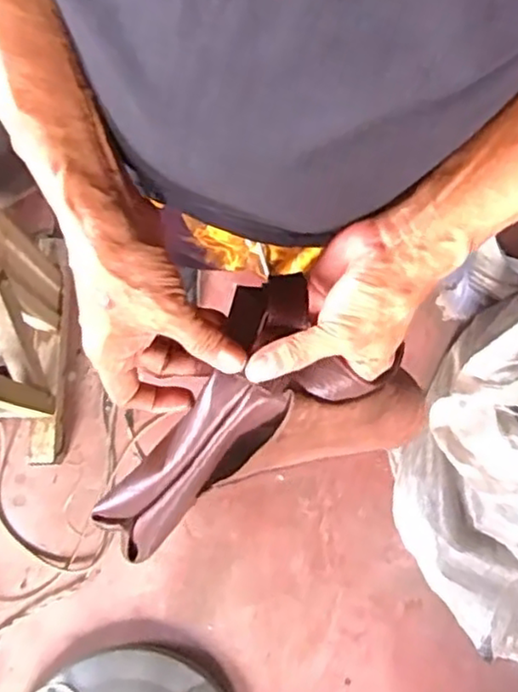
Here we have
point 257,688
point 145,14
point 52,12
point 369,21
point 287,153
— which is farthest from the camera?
point 257,688

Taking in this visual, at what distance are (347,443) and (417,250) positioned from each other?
0.588 feet

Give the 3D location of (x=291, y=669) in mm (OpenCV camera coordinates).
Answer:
(60, 583, 1244)

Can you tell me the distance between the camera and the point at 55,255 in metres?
1.341

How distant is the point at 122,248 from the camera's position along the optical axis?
14.28 inches

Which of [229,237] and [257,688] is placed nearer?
[229,237]

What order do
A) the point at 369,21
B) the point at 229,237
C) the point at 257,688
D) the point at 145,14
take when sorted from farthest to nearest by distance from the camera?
1. the point at 257,688
2. the point at 229,237
3. the point at 145,14
4. the point at 369,21

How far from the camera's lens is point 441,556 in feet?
3.887

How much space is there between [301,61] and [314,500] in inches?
43.55

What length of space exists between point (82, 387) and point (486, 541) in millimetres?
808

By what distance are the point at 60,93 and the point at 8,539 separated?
1.134m

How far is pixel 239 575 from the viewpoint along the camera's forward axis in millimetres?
1280

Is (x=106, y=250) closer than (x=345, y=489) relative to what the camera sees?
Yes

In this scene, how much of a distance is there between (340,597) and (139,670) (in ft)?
1.222

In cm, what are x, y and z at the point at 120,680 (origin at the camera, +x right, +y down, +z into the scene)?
(-23.7, 57.2, 119.4)

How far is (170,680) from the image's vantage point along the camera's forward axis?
119.6 centimetres

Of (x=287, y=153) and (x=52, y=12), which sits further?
(x=52, y=12)

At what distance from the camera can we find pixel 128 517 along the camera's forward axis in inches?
18.98

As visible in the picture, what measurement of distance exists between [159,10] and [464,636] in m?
1.247

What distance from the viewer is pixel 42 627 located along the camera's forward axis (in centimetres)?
124.3

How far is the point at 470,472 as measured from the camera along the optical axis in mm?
1143

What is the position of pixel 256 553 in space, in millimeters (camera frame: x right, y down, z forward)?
(-4, 388, 1284)

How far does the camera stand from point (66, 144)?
0.351 meters
